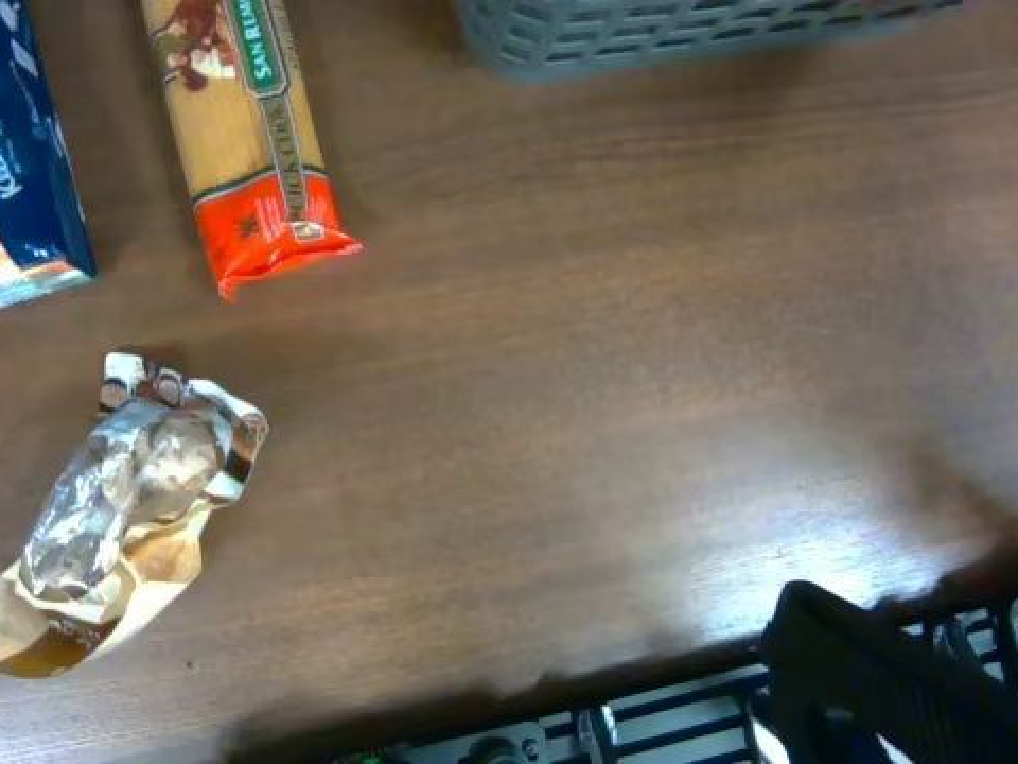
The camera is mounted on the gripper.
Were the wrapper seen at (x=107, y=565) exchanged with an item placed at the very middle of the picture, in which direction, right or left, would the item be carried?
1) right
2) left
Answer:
2) left
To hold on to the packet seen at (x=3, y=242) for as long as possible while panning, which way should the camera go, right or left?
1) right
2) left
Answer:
2) left
